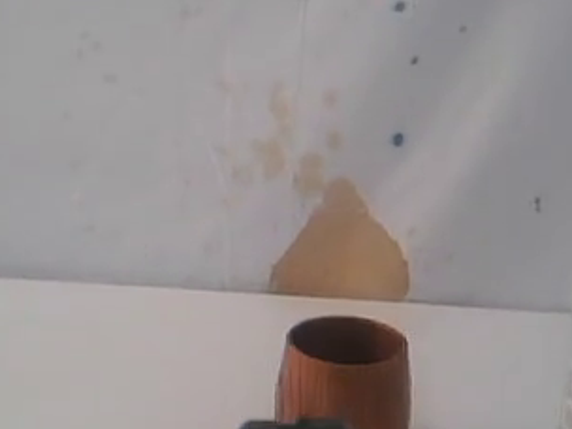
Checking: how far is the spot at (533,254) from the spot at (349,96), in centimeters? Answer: 19 centimeters or so.
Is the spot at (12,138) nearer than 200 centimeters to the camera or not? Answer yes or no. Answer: Yes.
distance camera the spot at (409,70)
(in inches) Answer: It's roughly 26 inches from the lens.
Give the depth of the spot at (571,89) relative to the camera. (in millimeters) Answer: About 669 millimeters.
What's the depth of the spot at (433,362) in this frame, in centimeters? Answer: It's roughly 64 centimeters from the lens.
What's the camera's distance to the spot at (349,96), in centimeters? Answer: Roughly 67 centimeters from the viewpoint.
